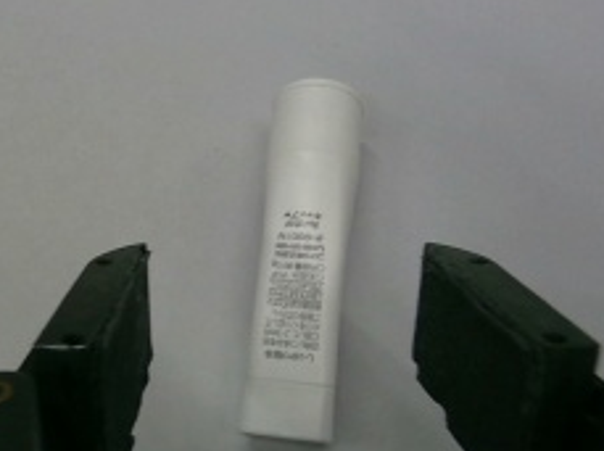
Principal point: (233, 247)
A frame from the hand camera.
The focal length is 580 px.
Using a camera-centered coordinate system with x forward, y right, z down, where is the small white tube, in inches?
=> 5.2, 0.6, 0.1
